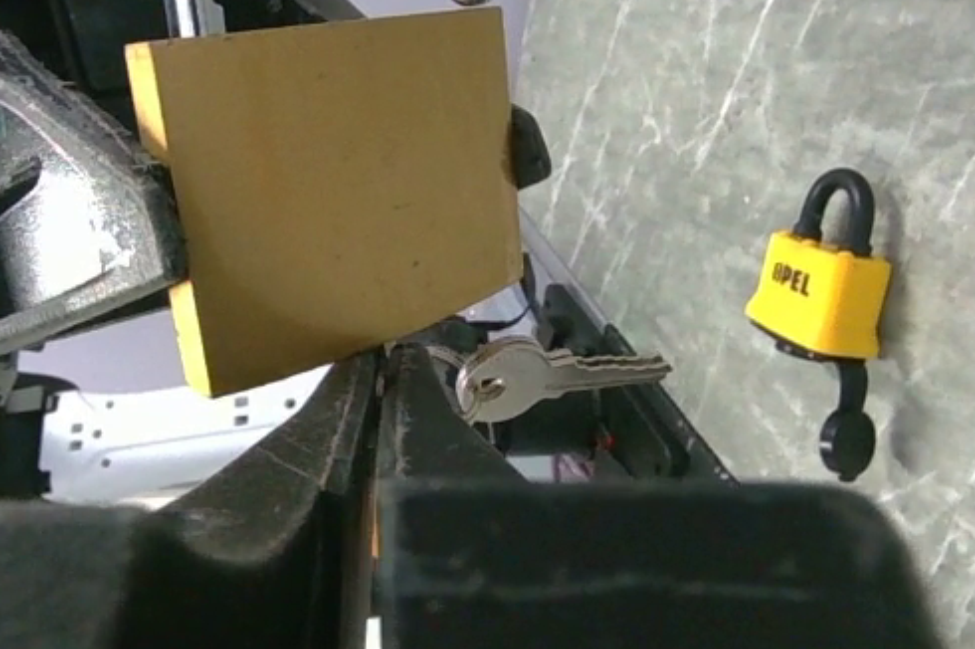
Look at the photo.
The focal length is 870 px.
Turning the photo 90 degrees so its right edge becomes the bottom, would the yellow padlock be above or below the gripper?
Below.
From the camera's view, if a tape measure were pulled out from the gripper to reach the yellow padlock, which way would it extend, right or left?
Right.
